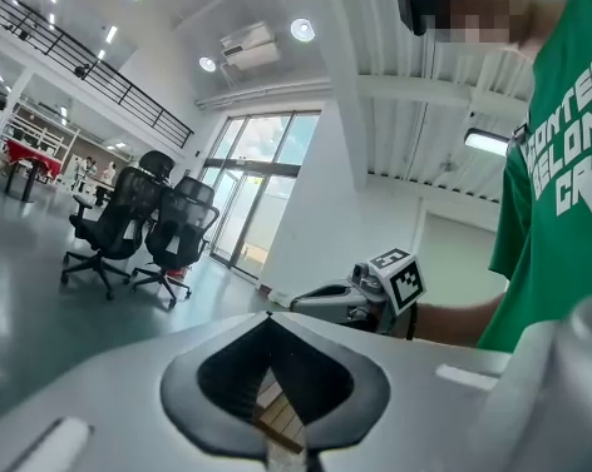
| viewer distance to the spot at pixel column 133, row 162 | 5.33 m |
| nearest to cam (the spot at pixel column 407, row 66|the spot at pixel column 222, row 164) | The spot at pixel column 407, row 66 |
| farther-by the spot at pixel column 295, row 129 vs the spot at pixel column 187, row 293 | 2.58 m |
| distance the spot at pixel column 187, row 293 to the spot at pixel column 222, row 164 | 4.26 m |
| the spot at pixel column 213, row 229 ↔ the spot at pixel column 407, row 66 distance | 4.81 m |
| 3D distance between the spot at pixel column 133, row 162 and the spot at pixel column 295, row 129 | 6.24 m |
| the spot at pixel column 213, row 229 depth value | 4.61 m |
